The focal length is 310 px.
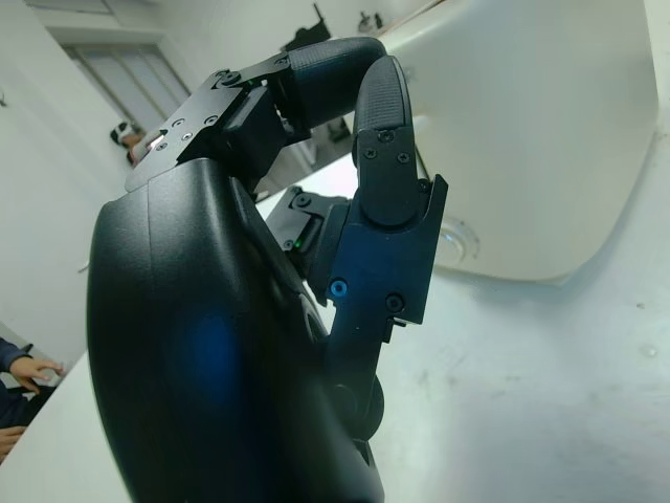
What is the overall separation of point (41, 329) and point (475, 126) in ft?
5.334

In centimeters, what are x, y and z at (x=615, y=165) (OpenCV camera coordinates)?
(14.7, -4.0, 15.6)

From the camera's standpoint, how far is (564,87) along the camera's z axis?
12.5 cm

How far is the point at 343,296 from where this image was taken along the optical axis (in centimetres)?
7.4

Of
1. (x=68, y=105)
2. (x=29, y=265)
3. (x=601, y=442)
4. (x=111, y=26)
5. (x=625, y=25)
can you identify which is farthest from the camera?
(x=111, y=26)

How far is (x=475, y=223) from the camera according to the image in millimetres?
164

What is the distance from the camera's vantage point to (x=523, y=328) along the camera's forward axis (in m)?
0.165

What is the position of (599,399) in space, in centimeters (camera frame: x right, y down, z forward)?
(11.3, 6.5, 12.6)

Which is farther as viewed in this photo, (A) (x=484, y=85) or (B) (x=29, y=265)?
(B) (x=29, y=265)

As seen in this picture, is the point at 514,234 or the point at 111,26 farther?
the point at 111,26

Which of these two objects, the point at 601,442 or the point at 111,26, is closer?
the point at 601,442

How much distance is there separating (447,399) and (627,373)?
3.00 inches

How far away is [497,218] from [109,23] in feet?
9.450

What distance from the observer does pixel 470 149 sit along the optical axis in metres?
0.140

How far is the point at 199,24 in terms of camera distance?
8.350ft

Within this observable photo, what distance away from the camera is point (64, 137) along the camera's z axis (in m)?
1.480

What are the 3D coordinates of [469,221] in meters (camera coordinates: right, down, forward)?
(0.076, -0.012, 0.165)

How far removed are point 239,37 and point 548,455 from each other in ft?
10.009

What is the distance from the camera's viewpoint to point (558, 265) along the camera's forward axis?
0.520 feet

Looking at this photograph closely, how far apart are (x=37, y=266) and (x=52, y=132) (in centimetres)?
65.7

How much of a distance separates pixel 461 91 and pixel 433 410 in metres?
0.151

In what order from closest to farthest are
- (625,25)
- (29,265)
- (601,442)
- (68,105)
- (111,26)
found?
(601,442)
(625,25)
(29,265)
(68,105)
(111,26)

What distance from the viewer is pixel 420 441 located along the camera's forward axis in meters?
0.152
